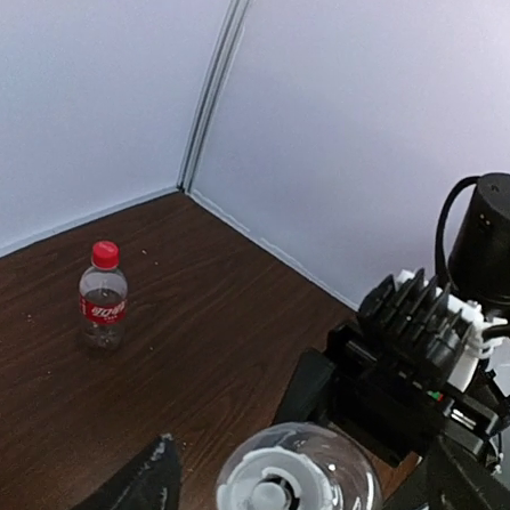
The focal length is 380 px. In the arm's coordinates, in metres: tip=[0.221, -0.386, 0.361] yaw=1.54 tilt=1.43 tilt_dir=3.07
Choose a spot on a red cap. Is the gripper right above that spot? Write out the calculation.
Red cap: at (105, 252)
Where the gripper would land: (299, 465)
Gap right in the picture: about -0.172 m
Gap up in the picture: about 0.276 m
Picture right, in the arm's axes = (cos(yaw), sin(yaw)) = (cos(1.54), sin(1.54)) = (0.031, 1.000)
Picture up, in the arm's axes = (-sin(yaw), cos(yaw)) = (-1.000, 0.031)
Move = gap right * picture right + gap up * picture up = -0.172 * (0.031, 1.000) + 0.276 * (-1.000, 0.031) = (-0.281, -0.163) m
Target = tip + move = (0.221, -0.386) + (-0.281, -0.163) = (-0.060, -0.549) m
Length of the move = sqrt((-0.281)^2 + (-0.163)^2) = 0.325 m
Lined up (within 0.02 m)? 0.325 >= 0.02, so no
